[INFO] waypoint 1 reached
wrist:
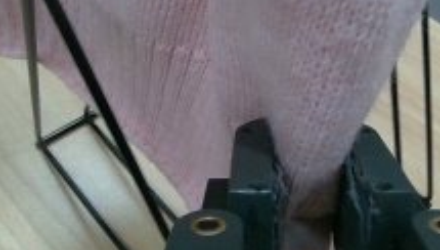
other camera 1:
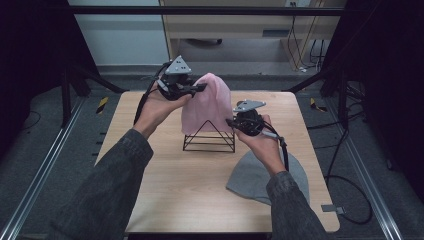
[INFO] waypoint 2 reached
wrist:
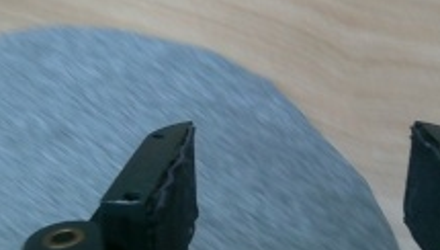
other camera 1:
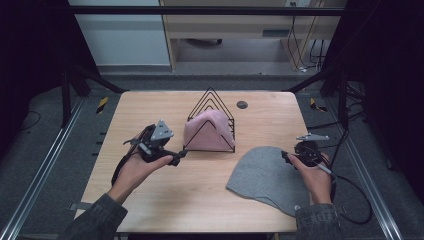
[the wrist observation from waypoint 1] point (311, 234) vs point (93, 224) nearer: Point (311, 234).
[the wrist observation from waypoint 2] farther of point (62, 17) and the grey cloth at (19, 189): Point (62, 17).
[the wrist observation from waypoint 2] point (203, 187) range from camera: 14.6 centimetres.
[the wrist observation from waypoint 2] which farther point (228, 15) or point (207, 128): Point (228, 15).
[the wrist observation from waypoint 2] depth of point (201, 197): 14.4 centimetres.
